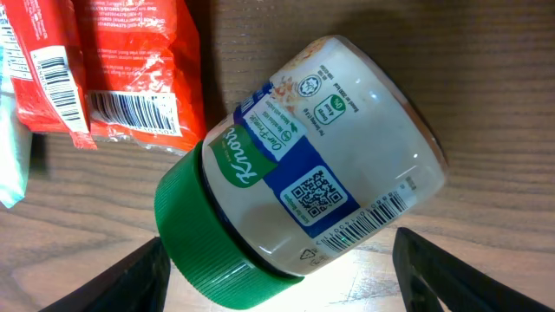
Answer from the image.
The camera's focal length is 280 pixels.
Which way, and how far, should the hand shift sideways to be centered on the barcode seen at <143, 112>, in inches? For the barcode seen at <143, 112>: 2.3 in to the left.
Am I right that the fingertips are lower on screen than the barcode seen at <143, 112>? Yes.
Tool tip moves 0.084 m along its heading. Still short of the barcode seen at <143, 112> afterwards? No
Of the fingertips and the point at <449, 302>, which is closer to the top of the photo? The fingertips are nearer the top of the photo than the point at <449, 302>.
